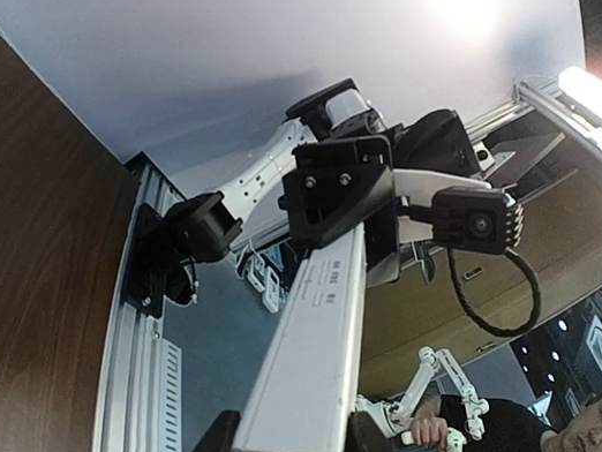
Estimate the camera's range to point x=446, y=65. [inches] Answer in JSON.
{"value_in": 25.4}
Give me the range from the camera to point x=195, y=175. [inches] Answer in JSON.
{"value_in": 27.9}
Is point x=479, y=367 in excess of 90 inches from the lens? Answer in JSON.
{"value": true}
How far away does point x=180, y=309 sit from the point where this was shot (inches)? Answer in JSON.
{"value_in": 22.2}
